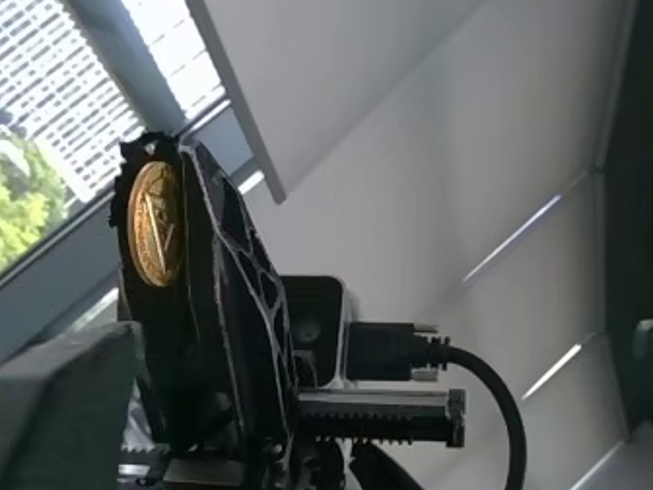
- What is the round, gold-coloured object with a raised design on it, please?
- It looks like a coin or medallion.
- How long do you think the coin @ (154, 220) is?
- about 0.025 meters
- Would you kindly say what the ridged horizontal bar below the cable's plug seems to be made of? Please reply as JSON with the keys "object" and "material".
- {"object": "ridged horizontal bar", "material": "metal"}
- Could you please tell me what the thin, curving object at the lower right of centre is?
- It is a black cable.
